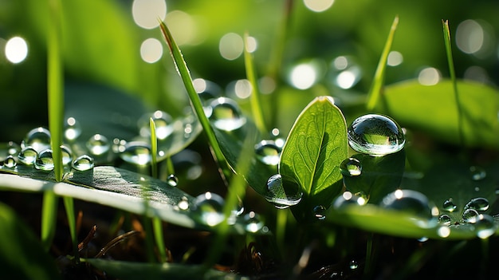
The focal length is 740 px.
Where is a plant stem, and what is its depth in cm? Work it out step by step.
Pixel: (453, 77)
Endpoints: (445, 21), (462, 143)
Size in pixels = sqrt((462 - 445)^2 + (143 - 21)^2) = 123 px
Real size ≈ 1.3 cm
Depth = focal length * real size / size in pixels = 740 * 1.3 / 123 = 7.8 cm
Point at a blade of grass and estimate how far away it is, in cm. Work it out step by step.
Pixel: (194, 99)
Endpoints: (161, 21), (228, 177)
Size in pixels = sqrt((228 - 161)^2 + (177 - 21)^2) = 170 px
Real size ≈ 1.8 cm
Depth = focal length * real size / size in pixels = 740 * 1.8 / 170 = 7.8 cm
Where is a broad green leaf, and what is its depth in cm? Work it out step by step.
Pixel: (316, 154)
Endpoints: (306, 216), (324, 96)
Size in pixels = sqrt((324 - 306)^2 + (216 - 96)^2) = 121 px
Real size ≈ 1.3 cm
Depth = focal length * real size / size in pixels = 740 * 1.3 / 121 = 8.0 cm
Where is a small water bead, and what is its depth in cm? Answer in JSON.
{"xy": [375, 135], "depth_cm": 8.0}
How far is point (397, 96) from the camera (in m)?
0.099
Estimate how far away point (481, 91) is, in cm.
9.6
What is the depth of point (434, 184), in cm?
8.9
